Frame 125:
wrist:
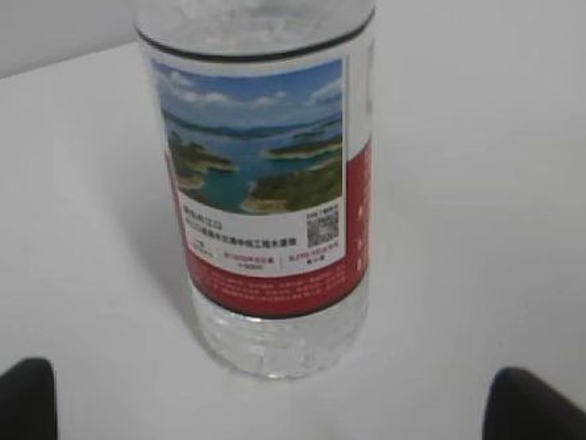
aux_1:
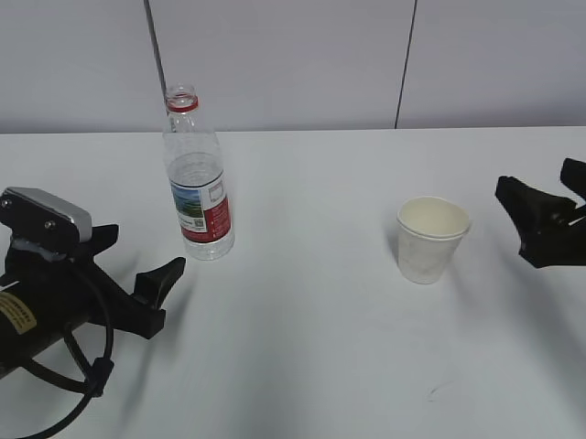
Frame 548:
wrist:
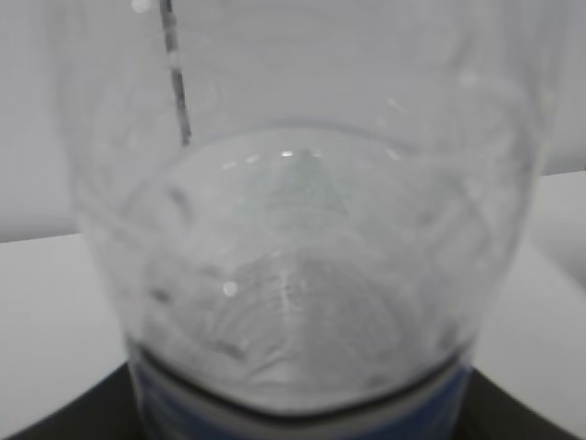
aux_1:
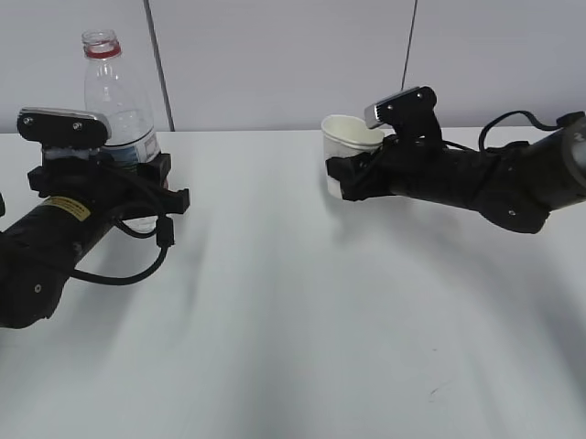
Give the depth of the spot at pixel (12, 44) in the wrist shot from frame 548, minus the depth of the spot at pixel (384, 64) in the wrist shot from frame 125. -85 millimeters
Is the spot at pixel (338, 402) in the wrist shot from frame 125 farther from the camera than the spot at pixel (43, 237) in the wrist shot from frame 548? no
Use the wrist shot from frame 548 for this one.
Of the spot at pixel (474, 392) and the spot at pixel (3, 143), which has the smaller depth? the spot at pixel (474, 392)
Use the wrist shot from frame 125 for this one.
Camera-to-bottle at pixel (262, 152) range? around 158 millimeters
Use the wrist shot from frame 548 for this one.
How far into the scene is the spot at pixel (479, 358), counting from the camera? around 271 millimeters
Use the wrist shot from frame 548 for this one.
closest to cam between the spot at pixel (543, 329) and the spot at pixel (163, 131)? the spot at pixel (543, 329)
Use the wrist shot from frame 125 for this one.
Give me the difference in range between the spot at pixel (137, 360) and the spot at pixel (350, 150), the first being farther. around 65 millimeters
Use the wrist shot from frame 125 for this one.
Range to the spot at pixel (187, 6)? around 144 millimeters
